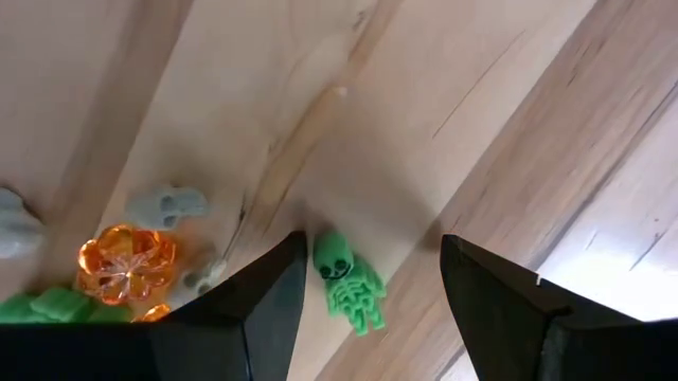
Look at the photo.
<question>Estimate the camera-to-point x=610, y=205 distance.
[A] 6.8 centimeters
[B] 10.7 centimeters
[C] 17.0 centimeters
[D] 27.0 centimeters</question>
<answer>[B]</answer>
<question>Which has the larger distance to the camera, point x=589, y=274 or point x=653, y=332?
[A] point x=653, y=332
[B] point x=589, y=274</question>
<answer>[B]</answer>
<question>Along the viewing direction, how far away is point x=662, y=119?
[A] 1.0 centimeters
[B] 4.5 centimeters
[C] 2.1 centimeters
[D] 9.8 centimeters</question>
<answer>[D]</answer>
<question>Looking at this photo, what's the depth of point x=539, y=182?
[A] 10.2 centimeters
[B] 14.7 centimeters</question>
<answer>[A]</answer>
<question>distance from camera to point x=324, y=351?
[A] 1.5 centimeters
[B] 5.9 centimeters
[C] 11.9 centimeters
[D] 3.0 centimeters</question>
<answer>[C]</answer>
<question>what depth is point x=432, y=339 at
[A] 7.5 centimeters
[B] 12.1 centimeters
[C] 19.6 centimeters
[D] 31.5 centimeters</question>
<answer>[B]</answer>
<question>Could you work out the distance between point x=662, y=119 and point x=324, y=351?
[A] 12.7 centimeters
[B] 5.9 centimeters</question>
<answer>[A]</answer>
